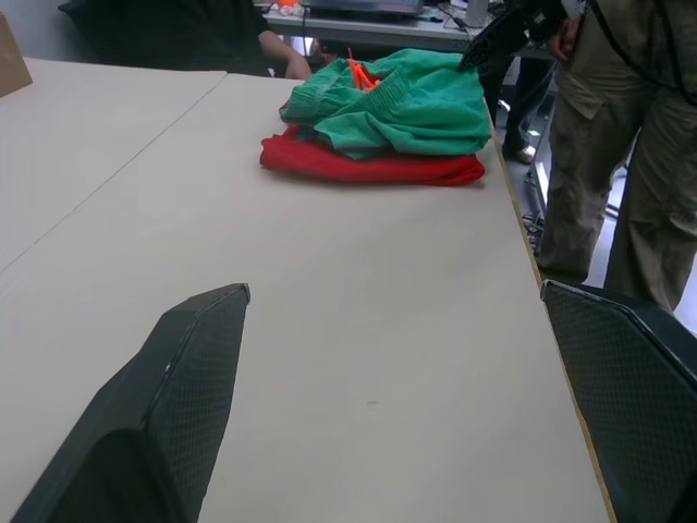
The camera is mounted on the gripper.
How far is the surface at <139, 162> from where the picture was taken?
The camera is separated from the surface at <139, 162> by 451 mm.
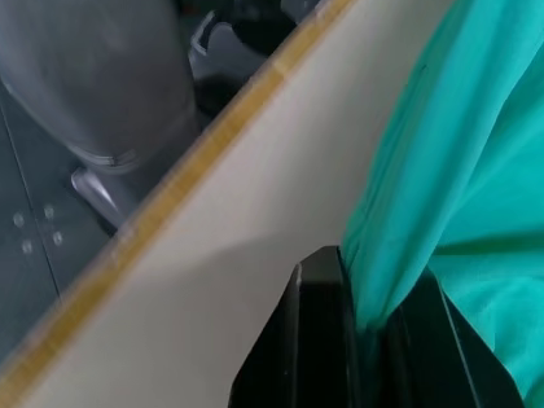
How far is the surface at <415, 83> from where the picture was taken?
The camera is separated from the surface at <415, 83> by 99 mm.
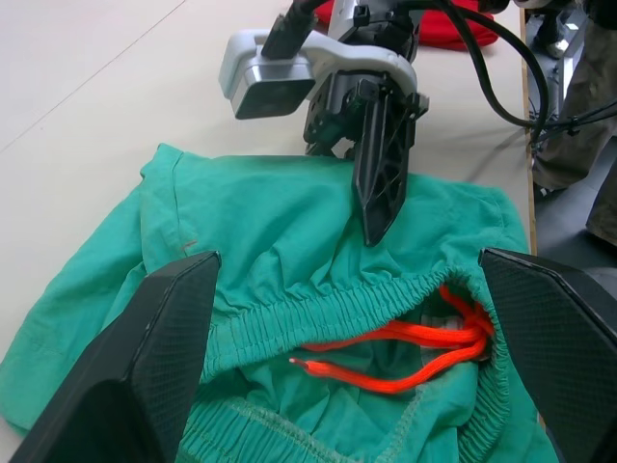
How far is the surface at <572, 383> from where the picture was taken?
The camera is separated from the surface at <572, 383> by 66 mm.
